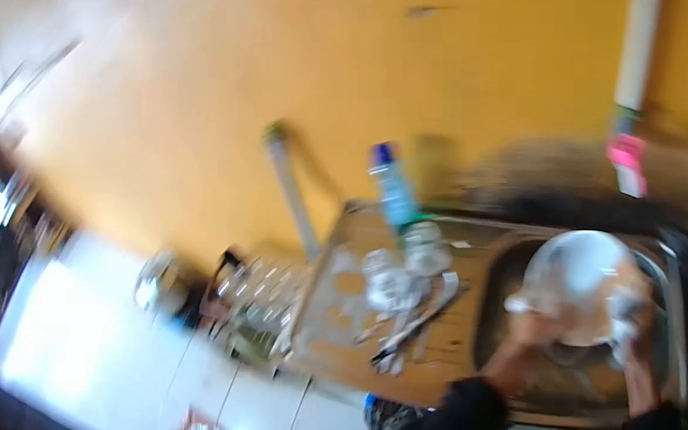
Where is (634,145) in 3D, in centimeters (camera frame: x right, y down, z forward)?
(35.9, -9.0, 34.4)

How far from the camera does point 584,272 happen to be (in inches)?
16.08

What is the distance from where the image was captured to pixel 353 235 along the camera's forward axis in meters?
0.781

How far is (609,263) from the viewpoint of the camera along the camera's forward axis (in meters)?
0.378

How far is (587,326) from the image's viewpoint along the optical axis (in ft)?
1.302

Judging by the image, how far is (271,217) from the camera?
1226 mm

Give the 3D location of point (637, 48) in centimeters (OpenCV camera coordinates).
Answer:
(35.4, -21.8, 31.0)

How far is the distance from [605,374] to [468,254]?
0.362 m

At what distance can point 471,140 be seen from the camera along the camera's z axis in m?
0.563

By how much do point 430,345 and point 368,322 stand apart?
0.126m

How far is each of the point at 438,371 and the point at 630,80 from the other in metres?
0.520

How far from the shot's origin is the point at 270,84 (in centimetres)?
68.0

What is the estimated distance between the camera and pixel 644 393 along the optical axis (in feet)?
0.929

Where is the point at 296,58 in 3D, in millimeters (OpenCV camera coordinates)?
(-96, -275, 607)

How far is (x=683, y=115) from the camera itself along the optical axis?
33.2 centimetres
